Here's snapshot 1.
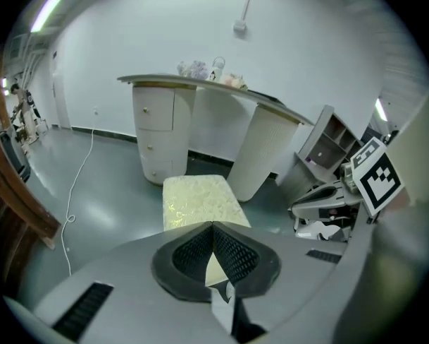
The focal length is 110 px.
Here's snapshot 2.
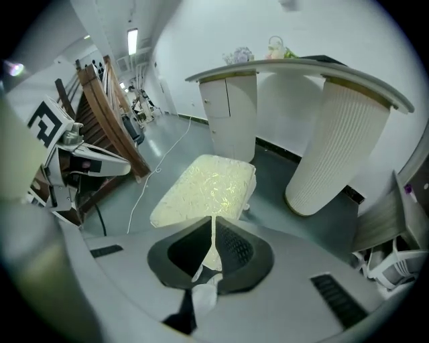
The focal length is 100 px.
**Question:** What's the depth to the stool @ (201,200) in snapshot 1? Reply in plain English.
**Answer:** Close to 336 mm.

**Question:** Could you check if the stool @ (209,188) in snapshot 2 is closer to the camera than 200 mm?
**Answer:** no

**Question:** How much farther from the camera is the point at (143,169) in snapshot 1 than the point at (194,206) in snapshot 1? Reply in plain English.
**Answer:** About 445 mm further away.

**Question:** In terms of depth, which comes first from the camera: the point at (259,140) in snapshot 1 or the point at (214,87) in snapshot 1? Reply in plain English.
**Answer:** The point at (214,87) in snapshot 1, I think.

